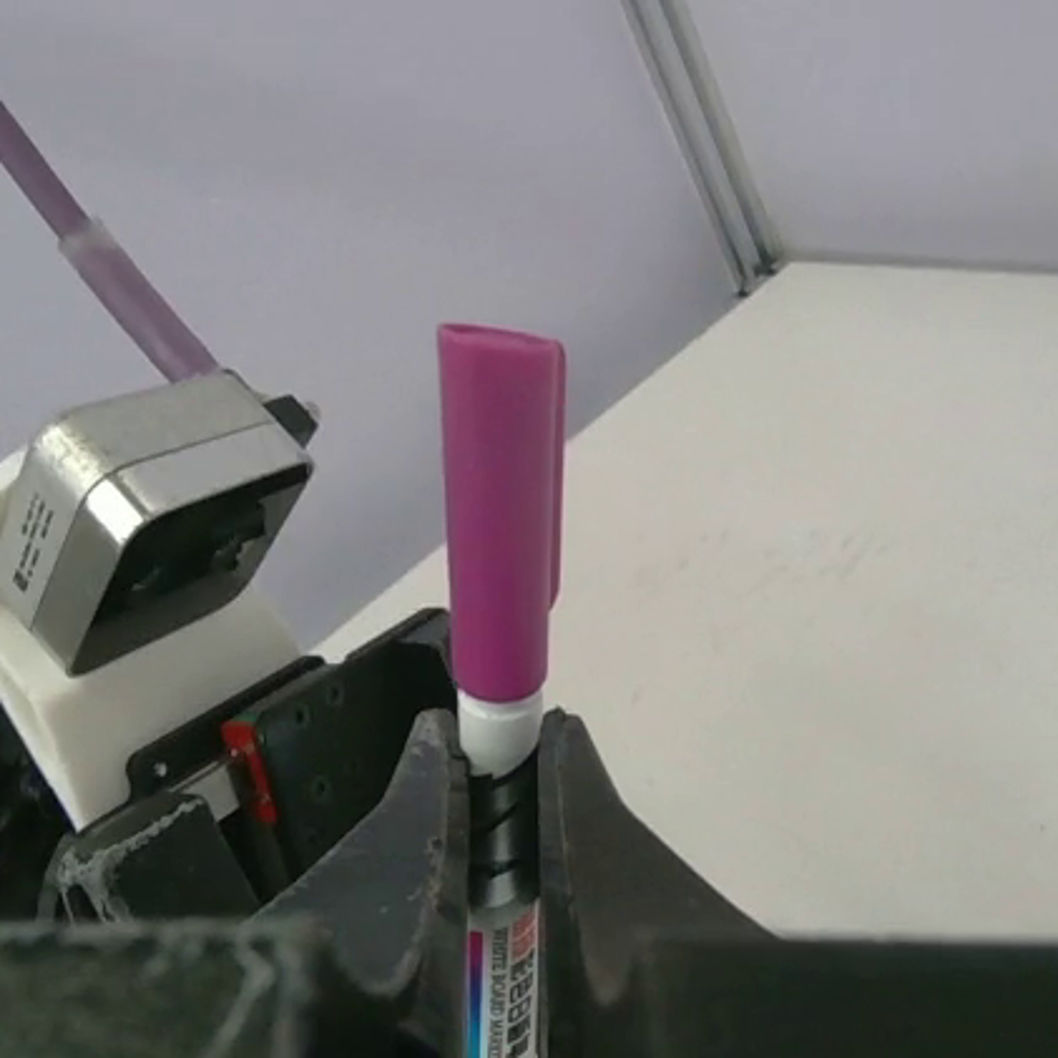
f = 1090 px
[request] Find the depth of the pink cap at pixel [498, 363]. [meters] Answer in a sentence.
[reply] The pink cap at pixel [498, 363] sits about 0.100 metres away.
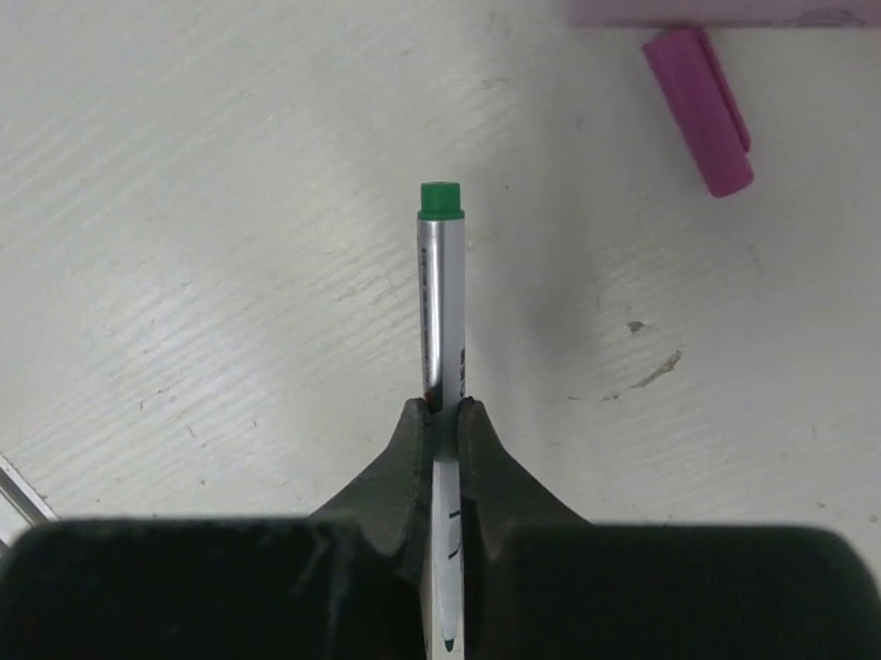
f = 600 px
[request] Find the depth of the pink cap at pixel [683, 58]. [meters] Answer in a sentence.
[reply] The pink cap at pixel [683, 58] sits about 0.137 metres away.
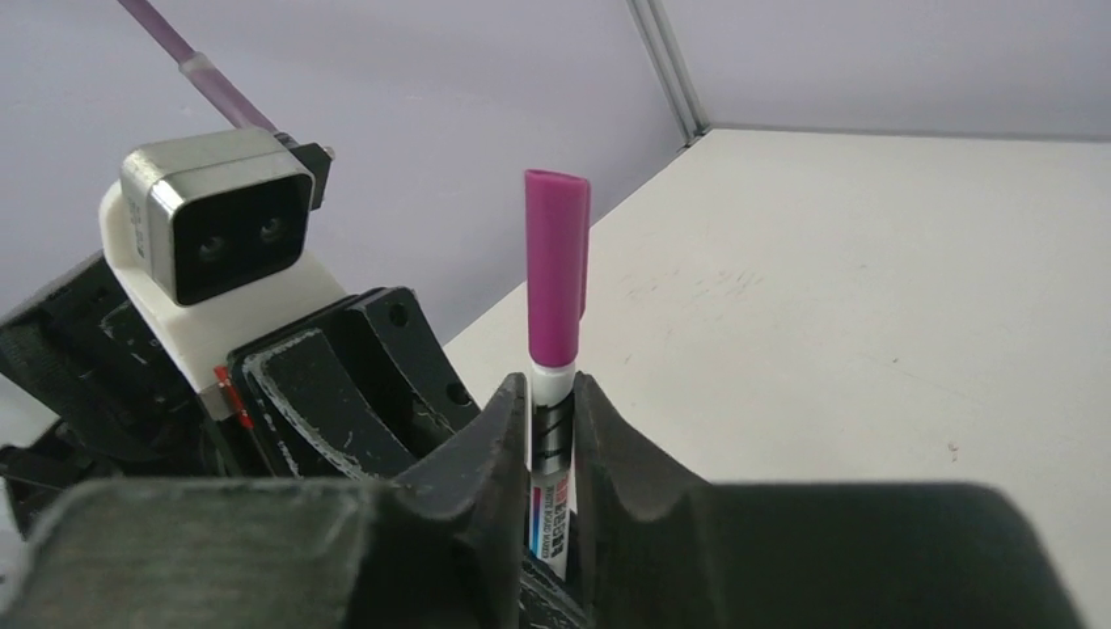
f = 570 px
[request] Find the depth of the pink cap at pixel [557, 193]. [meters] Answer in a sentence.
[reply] The pink cap at pixel [557, 193] sits about 0.102 metres away.
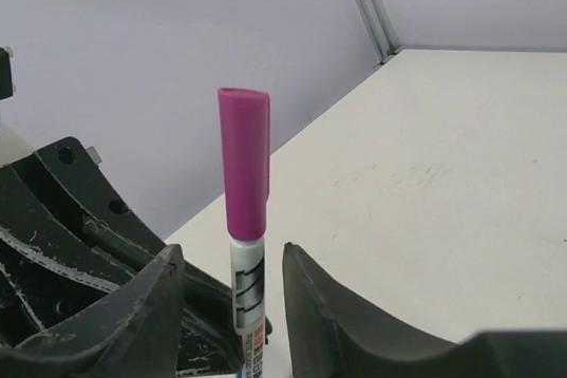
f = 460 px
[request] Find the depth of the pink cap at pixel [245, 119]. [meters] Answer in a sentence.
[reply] The pink cap at pixel [245, 119] sits about 0.105 metres away.
